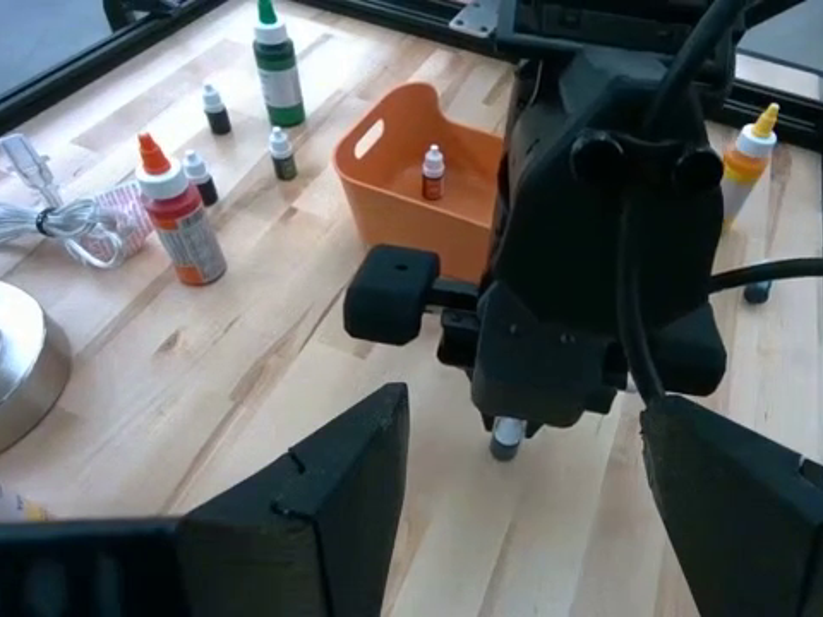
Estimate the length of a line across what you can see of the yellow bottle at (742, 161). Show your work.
Real span ≈ 3.4 cm
Edge pixels: (726, 151), (762, 174)
Span in the image = √((762 − 726)² + (174 − 151)²) = 43 px
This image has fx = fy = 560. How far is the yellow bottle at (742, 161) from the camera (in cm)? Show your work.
Depth = focal length × real span ÷ span in the image = 560 × 3.4 ÷ 43 = 44.3 cm
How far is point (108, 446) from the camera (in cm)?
33.3
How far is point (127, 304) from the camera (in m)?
0.397
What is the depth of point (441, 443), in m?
0.355
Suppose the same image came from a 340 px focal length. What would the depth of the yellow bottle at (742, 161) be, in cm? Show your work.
Depth = focal length × real span ÷ span in the image = 340 × 3.4 ÷ 43 = 26.9 cm
